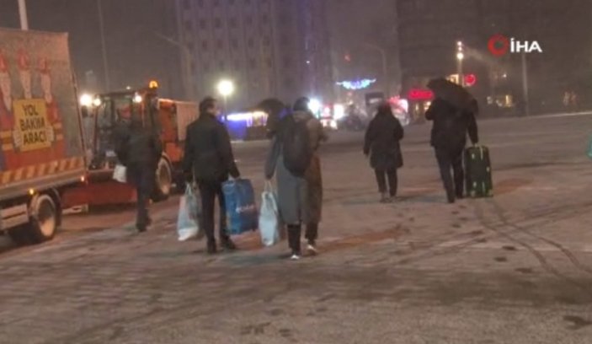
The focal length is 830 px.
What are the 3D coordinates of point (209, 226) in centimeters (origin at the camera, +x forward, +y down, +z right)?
(925, 60, -96)

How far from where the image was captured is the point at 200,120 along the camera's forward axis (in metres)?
9.27

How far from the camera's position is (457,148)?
12367mm

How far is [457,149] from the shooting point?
1238 cm

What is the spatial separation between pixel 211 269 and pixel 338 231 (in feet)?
8.05

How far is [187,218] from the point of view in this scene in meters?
9.82

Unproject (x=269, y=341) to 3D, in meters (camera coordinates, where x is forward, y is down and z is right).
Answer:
(5.76, 1.17, -0.19)

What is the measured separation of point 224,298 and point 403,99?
2745 inches

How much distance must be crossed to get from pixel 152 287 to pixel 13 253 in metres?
3.90

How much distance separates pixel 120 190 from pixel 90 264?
671 centimetres

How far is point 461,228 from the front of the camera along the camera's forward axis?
1007 centimetres

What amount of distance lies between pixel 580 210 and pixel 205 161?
5031 mm

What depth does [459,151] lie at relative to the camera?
1242cm

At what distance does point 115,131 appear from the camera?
39.6 feet

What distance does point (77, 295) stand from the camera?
770 cm

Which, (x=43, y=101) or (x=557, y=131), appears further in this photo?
(x=557, y=131)

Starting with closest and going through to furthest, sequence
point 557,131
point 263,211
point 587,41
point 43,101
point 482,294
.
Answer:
point 482,294
point 263,211
point 43,101
point 557,131
point 587,41

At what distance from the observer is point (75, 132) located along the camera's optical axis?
1283cm

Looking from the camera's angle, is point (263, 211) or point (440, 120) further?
point (440, 120)

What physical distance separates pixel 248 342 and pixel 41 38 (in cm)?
777

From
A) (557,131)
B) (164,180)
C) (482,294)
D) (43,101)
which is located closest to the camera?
(482,294)

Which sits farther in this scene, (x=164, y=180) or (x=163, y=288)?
(x=164, y=180)

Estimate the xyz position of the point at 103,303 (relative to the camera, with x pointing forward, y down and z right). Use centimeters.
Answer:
(730, 115, -169)
